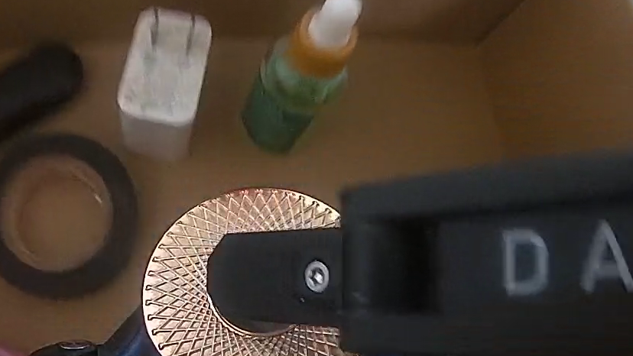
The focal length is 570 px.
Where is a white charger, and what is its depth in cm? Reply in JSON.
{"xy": [170, 48], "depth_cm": 18.9}
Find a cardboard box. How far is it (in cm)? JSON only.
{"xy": [505, 38], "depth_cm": 25.3}
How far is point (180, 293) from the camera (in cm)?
11.6
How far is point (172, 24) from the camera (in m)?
0.19
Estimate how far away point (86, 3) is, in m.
0.20
